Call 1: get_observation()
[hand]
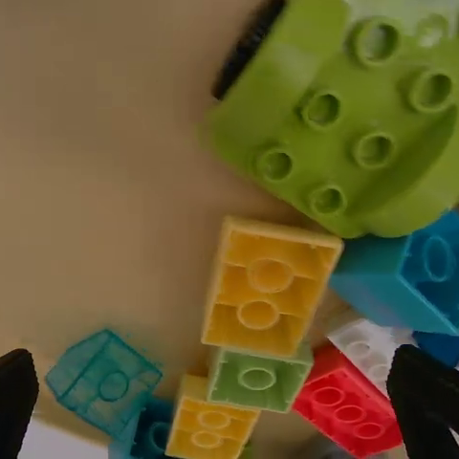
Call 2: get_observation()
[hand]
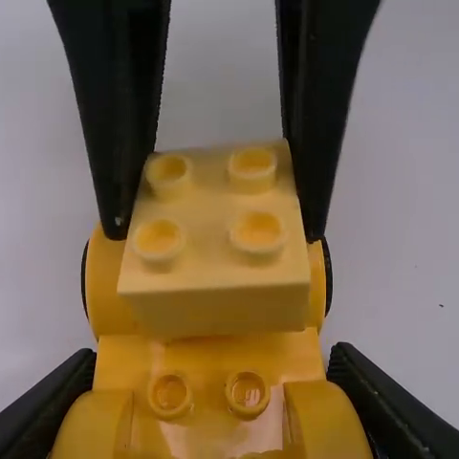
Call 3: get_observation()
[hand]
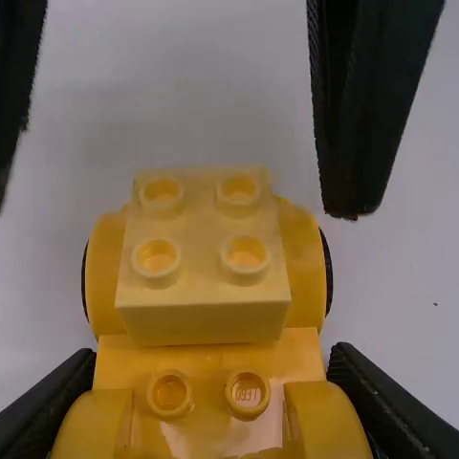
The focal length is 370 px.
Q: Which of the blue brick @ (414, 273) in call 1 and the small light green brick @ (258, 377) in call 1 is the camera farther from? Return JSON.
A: {"answer": "small light green brick"}
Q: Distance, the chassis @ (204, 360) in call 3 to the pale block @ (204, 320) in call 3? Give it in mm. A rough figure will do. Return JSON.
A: {"answer_mm": 11}
